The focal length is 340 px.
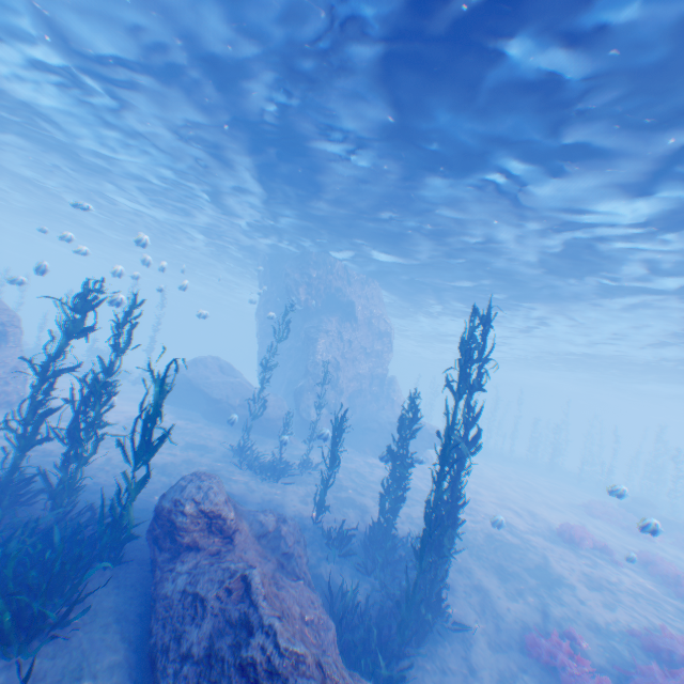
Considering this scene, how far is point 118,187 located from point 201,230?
5.68 meters

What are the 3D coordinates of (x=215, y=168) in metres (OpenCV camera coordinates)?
(-5.91, -8.10, 15.95)

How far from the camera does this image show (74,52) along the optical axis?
35.9ft

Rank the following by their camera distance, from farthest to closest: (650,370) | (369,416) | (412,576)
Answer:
(650,370) > (369,416) > (412,576)

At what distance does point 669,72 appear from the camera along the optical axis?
7.09m

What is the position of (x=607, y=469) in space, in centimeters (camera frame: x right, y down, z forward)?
(2604, 1252, 3353)

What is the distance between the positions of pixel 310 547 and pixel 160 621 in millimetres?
5268

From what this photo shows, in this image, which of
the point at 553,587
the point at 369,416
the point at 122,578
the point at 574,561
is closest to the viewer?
the point at 122,578

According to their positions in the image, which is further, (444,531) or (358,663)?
(444,531)

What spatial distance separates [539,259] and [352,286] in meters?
12.9

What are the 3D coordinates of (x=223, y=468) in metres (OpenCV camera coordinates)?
(-4.88, 5.23, 14.13)

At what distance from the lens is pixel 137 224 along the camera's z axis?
28.9 m

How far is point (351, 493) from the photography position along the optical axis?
15.2 metres

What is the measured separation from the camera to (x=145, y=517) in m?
9.09

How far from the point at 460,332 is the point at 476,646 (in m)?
32.4

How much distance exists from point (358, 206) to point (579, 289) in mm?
13041

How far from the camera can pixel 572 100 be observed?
27.0 ft

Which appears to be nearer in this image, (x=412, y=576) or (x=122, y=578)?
(x=122, y=578)

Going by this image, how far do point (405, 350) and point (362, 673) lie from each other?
208 feet

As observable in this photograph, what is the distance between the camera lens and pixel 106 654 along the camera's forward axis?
5355 millimetres

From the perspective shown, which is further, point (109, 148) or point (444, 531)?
point (109, 148)

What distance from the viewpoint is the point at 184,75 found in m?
10.7

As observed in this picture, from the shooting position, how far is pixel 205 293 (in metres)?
62.2
